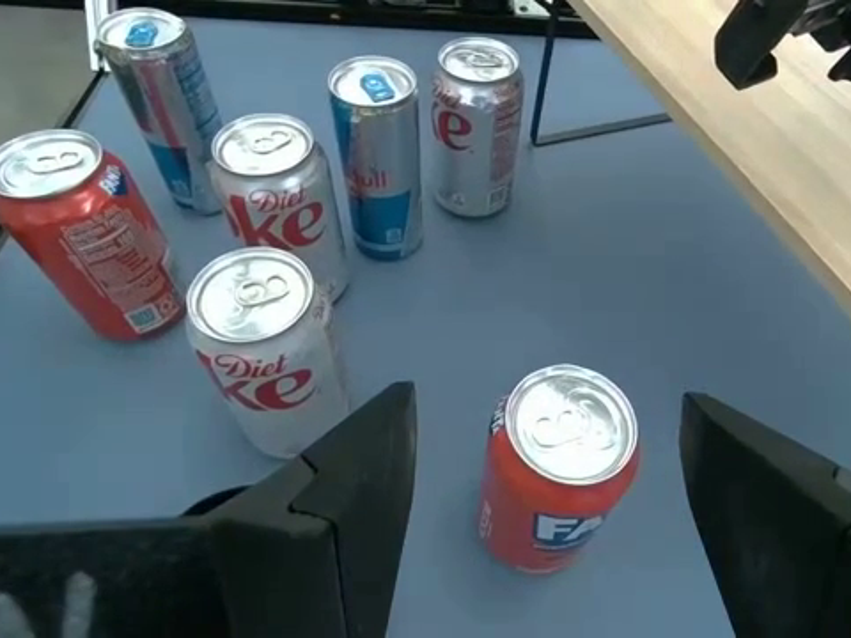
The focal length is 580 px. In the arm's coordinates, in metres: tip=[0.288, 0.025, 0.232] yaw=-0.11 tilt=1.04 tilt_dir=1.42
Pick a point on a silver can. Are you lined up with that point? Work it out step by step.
Silver can: pixel (146, 41)
Where the gripper would land if lowered vertically: below the picture
Offset right in the picture ≈ -0.230 m
Offset up in the picture ≈ 0.305 m
Picture right, in the arm's axes = (cos(yaw), sin(yaw)) = (cos(-0.11), sin(-0.11)) = (0.994, -0.110)
Picture up, in the arm's axes = (-sin(yaw), cos(yaw)) = (0.110, 0.994)
Move = offset right * picture right + offset up * picture up = -0.230 * (0.994, -0.110) + 0.305 * (0.110, 0.994) = (-0.195, 0.328) m
New position = tip + move = (0.288, 0.025) + (-0.195, 0.328) = (0.093, 0.353) m
Distance to move = sqrt((-0.195)^2 + 0.328^2) = 0.382 m
Lined up (within 0.02 m)? 0.382 >= 0.02, so no
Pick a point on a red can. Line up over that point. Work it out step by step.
Red can: pixel (66, 202)
Where the gripper would land if lowered vertically: below the picture
Offset right in the picture ≈ -0.229 m
Offset up in the picture ≈ 0.176 m
Picture right, in the arm's axes = (cos(yaw), sin(yaw)) = (cos(-0.11), sin(-0.11)) = (0.994, -0.110)
Picture up, in the arm's axes = (-sin(yaw), cos(yaw)) = (0.110, 0.994)
Move = offset right * picture right + offset up * picture up = -0.229 * (0.994, -0.110) + 0.176 * (0.110, 0.994) = (-0.208, 0.200) m
New position = tip + move = (0.288, 0.025) + (-0.208, 0.200) = (0.080, 0.225) m
Distance to move = sqrt((-0.208)^2 + 0.200^2) = 0.289 m
Lined up before the move (within 0.02 m)? 0.289 >= 0.02, so no
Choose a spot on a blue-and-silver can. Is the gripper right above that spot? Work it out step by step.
Blue-and-silver can: pixel (371, 78)
Where the gripper would land if lowered vertically: below the picture
Offset right in the picture ≈ -0.086 m
Offset up in the picture ≈ 0.280 m
Picture right, in the arm's axes = (cos(yaw), sin(yaw)) = (cos(-0.11), sin(-0.11)) = (0.994, -0.110)
Picture up, in the arm's axes = (-sin(yaw), cos(yaw)) = (0.110, 0.994)
Move = offset right * picture right + offset up * picture up = -0.086 * (0.994, -0.110) + 0.280 * (0.110, 0.994) = (-0.055, 0.288) m
New position = tip + move = (0.288, 0.025) + (-0.055, 0.288) = (0.233, 0.313) m
Distance to move = sqrt((-0.055)^2 + 0.288^2) = 0.293 m
Lined up (within 0.02 m)? 0.293 >= 0.02, so no
